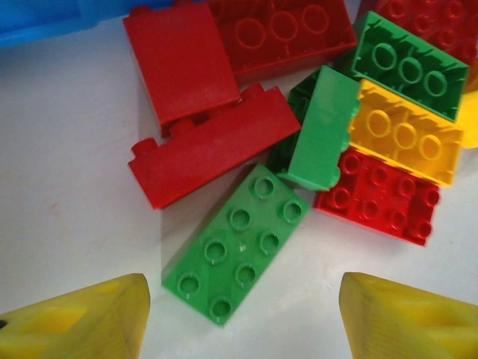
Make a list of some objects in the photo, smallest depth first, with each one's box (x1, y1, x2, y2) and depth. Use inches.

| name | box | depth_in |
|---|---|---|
| red toy brick | [129, 85, 300, 209] | 4.0 |
| red toy brick | [124, 3, 240, 137] | 4.1 |
| green toy brick | [163, 165, 310, 325] | 4.7 |
| green toy brick | [267, 66, 360, 191] | 4.7 |
| red toy brick | [209, 0, 356, 85] | 4.8 |
| red toy brick | [314, 149, 440, 245] | 5.4 |
| green toy brick | [334, 11, 469, 123] | 5.5 |
| yellow toy brick | [350, 79, 463, 186] | 5.5 |

